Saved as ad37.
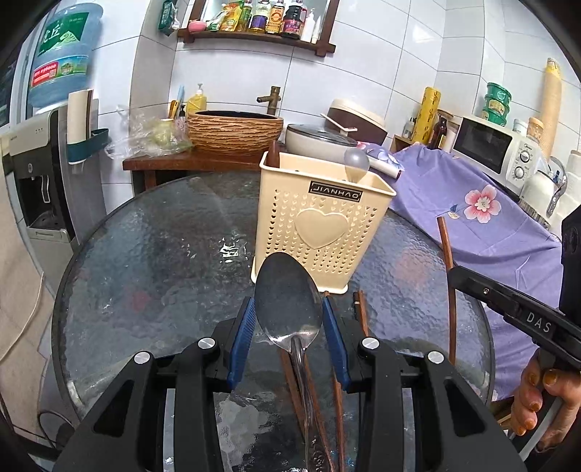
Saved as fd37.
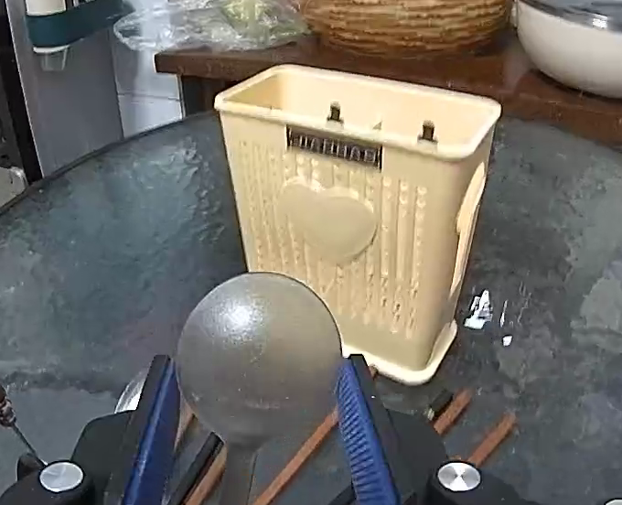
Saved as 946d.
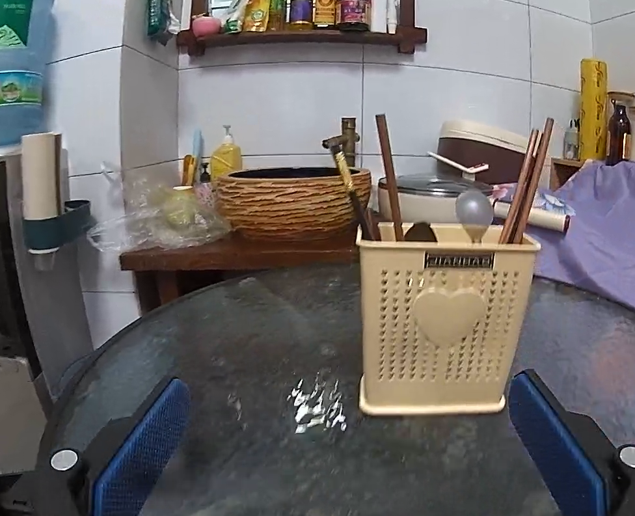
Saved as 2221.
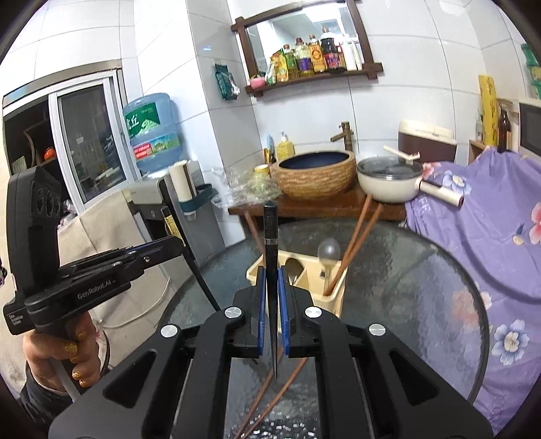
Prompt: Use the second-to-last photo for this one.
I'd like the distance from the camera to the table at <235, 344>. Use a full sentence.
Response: From where the picture was taken, the table at <235, 344> is about 46.1 cm away.

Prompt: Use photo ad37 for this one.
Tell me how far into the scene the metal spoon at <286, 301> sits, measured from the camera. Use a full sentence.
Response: The photo places the metal spoon at <286, 301> at a depth of 11.4 cm.

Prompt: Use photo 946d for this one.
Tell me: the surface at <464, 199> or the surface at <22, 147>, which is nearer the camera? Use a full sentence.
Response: Between the surface at <464, 199> and the surface at <22, 147>, the one that comes first in depth is the surface at <464, 199>.

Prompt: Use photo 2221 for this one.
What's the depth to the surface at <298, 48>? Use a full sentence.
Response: From the lens, the surface at <298, 48> is about 80.0 cm away.

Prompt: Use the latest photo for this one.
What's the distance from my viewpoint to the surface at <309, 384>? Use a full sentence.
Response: Measured from the camera, the surface at <309, 384> is 25.4 cm away.

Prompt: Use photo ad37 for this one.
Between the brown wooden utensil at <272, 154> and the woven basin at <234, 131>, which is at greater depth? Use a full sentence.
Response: Of the brown wooden utensil at <272, 154> and the woven basin at <234, 131>, the one sitting further away is the woven basin.

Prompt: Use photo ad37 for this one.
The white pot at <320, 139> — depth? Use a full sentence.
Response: Seen from the camera, the white pot at <320, 139> lies at a depth of 69.0 cm.

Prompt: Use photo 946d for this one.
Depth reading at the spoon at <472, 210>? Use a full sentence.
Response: Along the camera's viewing axis, the spoon at <472, 210> is 33.2 cm out.

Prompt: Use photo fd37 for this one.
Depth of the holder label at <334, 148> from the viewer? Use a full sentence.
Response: The photo places the holder label at <334, 148> at a depth of 26.9 cm.

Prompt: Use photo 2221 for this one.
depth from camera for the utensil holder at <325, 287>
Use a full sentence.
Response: By my estimate, the utensil holder at <325, 287> is 31.5 cm from the camera.

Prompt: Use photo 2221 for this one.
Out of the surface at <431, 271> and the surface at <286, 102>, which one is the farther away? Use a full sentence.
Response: Looking at the surface at <431, 271> and the surface at <286, 102>, the one further back is the surface at <286, 102>.

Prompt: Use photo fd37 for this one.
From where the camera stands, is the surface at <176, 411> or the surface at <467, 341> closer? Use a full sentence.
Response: Of the surface at <176, 411> and the surface at <467, 341>, nearest the camera position is the surface at <176, 411>.

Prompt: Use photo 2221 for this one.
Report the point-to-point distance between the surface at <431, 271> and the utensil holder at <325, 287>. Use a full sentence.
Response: The actual distance between the surface at <431, 271> and the utensil holder at <325, 287> is close to 30.8 cm.

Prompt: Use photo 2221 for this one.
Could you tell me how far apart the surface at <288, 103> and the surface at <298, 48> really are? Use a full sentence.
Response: Taking depth into account, the surface at <288, 103> and the surface at <298, 48> are 34.1 cm apart.

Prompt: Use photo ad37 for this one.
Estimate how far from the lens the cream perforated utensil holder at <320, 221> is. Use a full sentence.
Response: From where the picture was taken, the cream perforated utensil holder at <320, 221> is about 22.7 cm away.

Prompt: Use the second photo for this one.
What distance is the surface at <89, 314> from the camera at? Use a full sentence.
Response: Measured from the camera, the surface at <89, 314> is 39.0 cm away.

